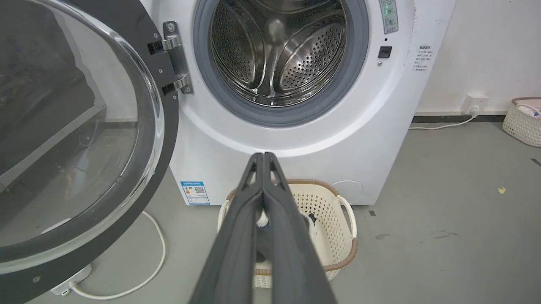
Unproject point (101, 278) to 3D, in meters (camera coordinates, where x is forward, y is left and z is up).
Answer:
(0.530, 0.452, -0.354)

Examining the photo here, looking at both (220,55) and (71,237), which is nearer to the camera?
(71,237)

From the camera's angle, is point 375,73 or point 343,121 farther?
point 343,121

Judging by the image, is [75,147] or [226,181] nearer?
[75,147]

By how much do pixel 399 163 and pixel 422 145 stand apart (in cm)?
20.5

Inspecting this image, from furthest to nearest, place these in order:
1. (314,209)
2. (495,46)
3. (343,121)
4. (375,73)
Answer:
(495,46)
(314,209)
(343,121)
(375,73)

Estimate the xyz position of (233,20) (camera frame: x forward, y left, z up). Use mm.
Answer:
(389, 69, 245)

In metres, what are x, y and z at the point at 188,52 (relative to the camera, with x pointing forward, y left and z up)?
(0.410, 0.164, 0.193)

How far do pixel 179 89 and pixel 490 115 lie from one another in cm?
148.3

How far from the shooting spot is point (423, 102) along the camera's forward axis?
1.007 metres

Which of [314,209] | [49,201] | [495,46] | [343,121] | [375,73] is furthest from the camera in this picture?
[495,46]

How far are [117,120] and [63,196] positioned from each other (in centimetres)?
13.8

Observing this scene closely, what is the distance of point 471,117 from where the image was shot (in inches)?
39.96

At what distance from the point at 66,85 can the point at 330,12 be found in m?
0.440

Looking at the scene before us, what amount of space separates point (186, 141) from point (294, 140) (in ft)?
0.894

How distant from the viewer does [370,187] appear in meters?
0.602

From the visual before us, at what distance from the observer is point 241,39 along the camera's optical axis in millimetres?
413

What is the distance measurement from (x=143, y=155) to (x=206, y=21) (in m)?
0.266

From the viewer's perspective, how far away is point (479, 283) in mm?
485

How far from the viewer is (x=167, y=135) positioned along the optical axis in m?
0.409

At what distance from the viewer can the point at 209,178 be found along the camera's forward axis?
593mm

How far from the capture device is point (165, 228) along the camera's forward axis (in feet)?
2.116

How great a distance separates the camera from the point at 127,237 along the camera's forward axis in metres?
0.625
